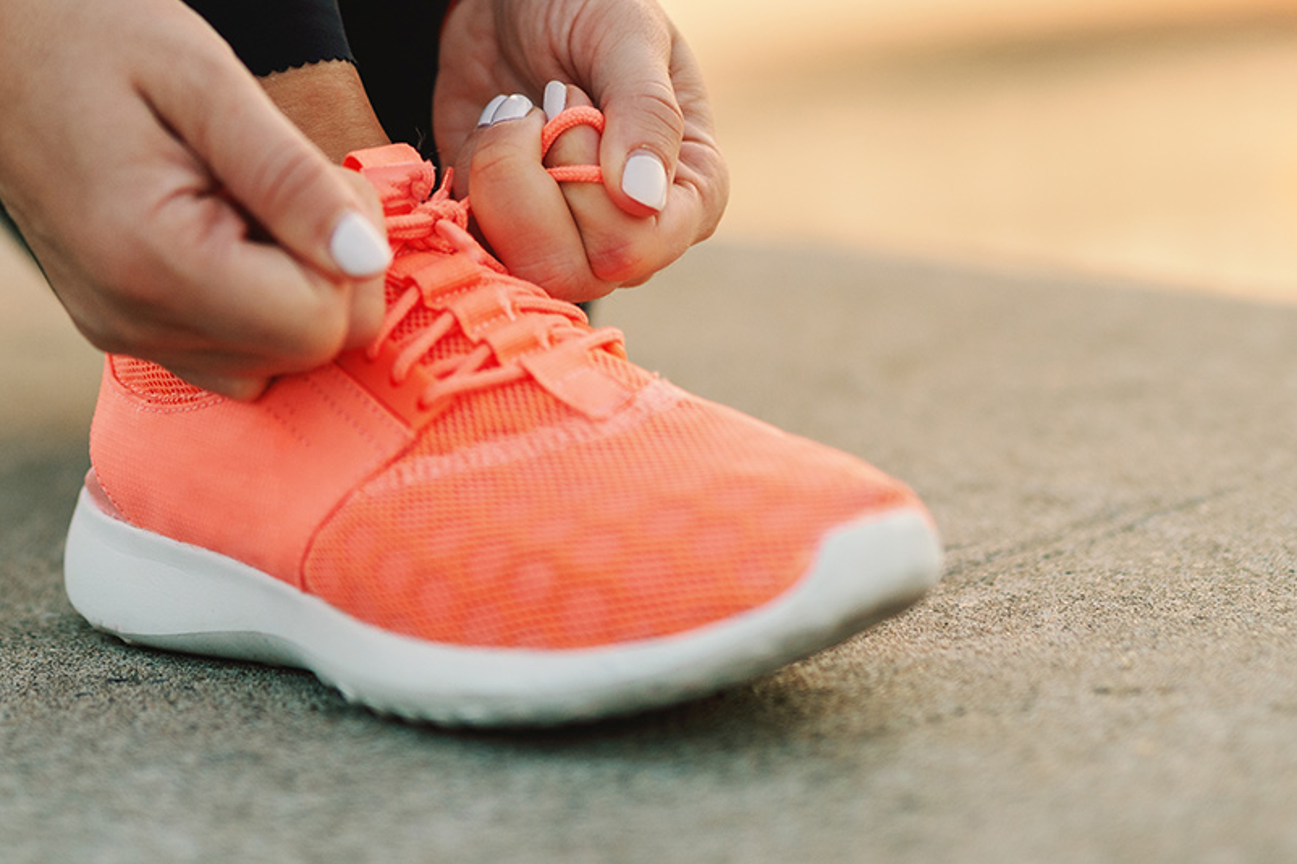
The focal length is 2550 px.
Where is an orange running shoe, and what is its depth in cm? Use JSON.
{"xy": [482, 510], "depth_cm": 67.3}
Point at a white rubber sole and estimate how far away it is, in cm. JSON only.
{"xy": [482, 677], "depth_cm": 65.7}
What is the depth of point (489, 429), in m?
0.694
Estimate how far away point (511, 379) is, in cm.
70.2
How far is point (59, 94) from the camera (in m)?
0.659
